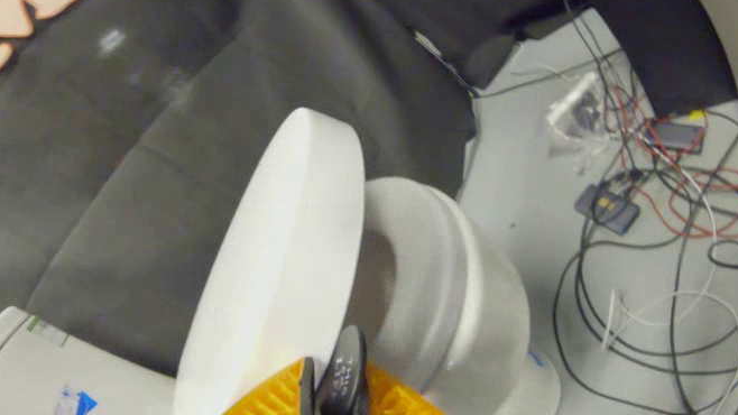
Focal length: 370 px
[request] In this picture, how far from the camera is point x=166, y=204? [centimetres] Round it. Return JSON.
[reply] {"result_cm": 57}
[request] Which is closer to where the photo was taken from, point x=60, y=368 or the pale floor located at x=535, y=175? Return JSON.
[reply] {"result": "point x=60, y=368"}
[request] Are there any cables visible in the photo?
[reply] Yes, there are several.
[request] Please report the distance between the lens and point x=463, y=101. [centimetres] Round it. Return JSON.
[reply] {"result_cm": 86}
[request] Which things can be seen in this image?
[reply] In view are a white toilet-like object with a raised lid, a dark covering, an orange and black gripper, tangled cables, small dark devices, a clear plastic bag and part of a white object with a blue mark.
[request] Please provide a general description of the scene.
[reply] The photo looks down on a white toilet-like object with its lid raised, standing beside a dark, creased covering. A gripper with orange and black parts reaches in from the bottom edge. To the right, tangled cables and small electronic devices lie on a pale surface.
